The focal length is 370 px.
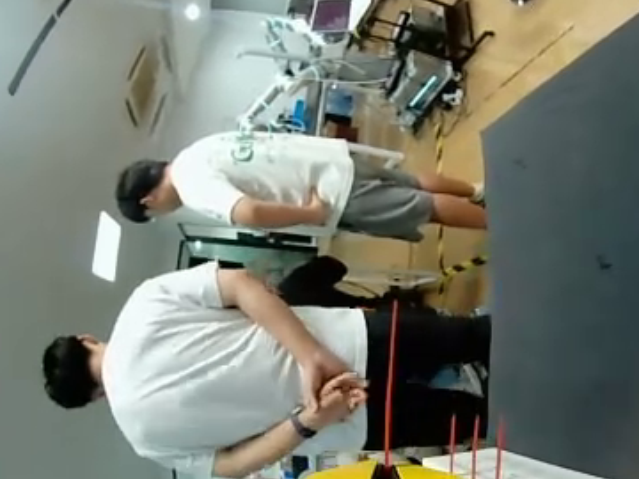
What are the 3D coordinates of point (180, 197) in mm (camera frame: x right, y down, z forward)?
(-504, -162, 1283)

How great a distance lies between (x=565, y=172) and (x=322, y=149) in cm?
104.8

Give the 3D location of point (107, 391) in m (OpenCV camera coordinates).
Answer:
(-0.559, 0.347, 0.786)

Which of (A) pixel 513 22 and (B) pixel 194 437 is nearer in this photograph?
(B) pixel 194 437

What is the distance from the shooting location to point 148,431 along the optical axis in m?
0.730

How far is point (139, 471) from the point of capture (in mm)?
3781

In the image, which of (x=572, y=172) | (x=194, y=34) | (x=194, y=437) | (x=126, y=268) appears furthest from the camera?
(x=194, y=34)

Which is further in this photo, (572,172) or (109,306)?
(109,306)

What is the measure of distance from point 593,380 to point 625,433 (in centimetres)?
6.6

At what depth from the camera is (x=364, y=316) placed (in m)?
0.922

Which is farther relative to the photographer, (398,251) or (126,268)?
(126,268)

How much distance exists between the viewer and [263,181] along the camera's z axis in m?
1.238

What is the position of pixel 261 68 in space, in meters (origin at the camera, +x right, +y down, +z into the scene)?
(-0.883, -2.414, 4.854)

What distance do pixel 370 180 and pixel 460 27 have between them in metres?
1.645

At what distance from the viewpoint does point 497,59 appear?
1.762 meters

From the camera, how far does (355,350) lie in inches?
33.72

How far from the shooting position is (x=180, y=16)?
377.1 cm

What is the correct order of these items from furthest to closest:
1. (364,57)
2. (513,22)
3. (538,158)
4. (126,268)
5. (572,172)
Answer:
(126,268), (364,57), (513,22), (538,158), (572,172)

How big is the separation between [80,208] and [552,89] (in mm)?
3243

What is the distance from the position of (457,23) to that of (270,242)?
405.1 cm

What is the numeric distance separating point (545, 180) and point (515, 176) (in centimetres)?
6.2

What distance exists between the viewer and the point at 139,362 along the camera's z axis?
765mm

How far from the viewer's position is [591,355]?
0.279 metres
